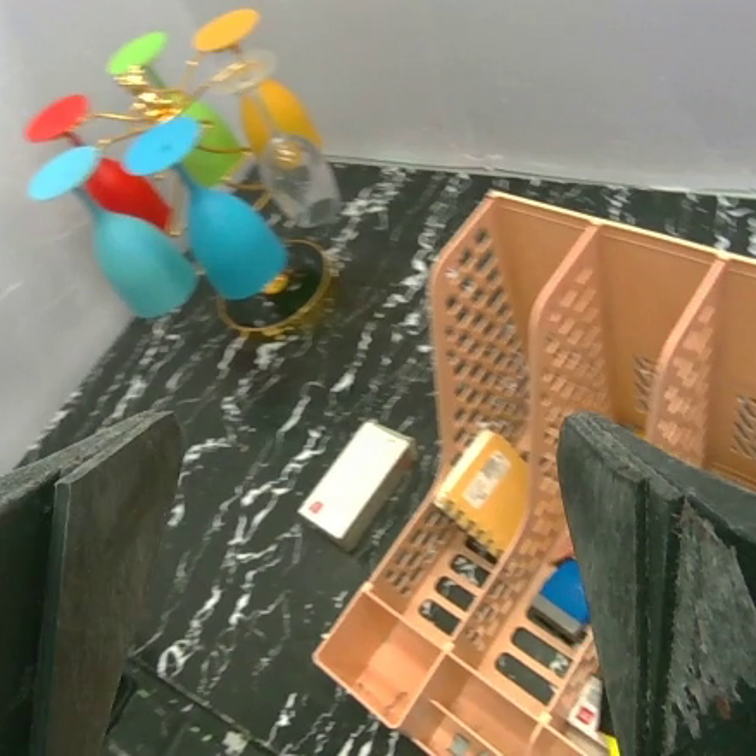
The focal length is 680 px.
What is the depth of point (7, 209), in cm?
82.7
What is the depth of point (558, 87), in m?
0.797
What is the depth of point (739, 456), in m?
0.530
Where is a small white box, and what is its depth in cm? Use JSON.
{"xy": [347, 497], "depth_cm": 64.4}
